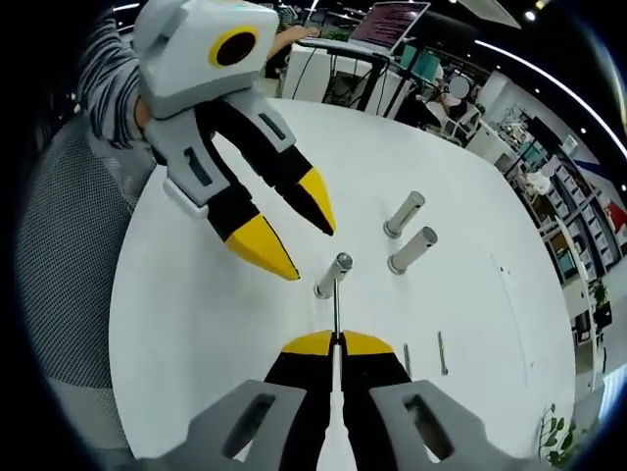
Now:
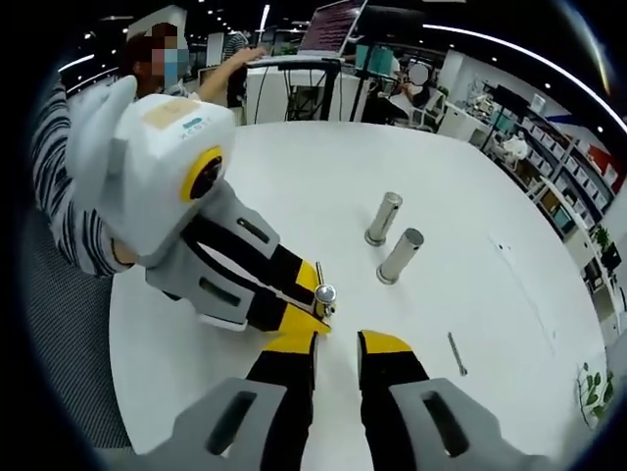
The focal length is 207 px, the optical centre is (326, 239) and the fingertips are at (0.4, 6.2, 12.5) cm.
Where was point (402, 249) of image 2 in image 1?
[415, 245]
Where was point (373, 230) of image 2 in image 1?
[392, 222]
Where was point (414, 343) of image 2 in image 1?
[407, 334]
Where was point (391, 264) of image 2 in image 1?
[402, 257]
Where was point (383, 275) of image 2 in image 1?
[393, 265]
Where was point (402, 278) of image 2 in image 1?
[409, 271]
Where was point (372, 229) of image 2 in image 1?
[391, 221]
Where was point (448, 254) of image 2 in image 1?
[453, 261]
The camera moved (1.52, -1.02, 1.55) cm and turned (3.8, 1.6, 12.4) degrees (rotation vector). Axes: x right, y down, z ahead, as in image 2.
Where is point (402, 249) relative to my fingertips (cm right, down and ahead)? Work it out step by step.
Match in image 1: (415, 245)
Lens distortion: too large to triangulate
Depth ≈ 17.0 cm
Right of the camera ≈ 6.5 cm
Down from the camera ≈ 0.8 cm
Offset = (right, down, depth) − fingertips = (6.5, 0.8, 17.0) − (0.4, 6.2, 12.5) = (6.1, -5.4, 4.5) cm
Would the fingertips close on that exact spot? no
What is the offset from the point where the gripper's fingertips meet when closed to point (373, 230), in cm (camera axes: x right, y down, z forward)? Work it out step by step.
Match in image 1: (392, 222)
Lens distortion: small
Corrected for the turn = (392, 222) rotated by (-3.8, -1.6, -12.4) degrees = (382, 223)
Parallax in x = 382 − 373 = 9 px, too small to triangulate
Depth ≈ 22.7 cm
Right of the camera ≈ 5.3 cm
Down from the camera ≈ -1.1 cm
Offset = (right, down, depth) − fingertips = (5.3, -1.1, 22.7) − (0.4, 6.2, 12.5) = (4.9, -7.3, 10.2) cm
Would the fingertips close on that exact spot? no
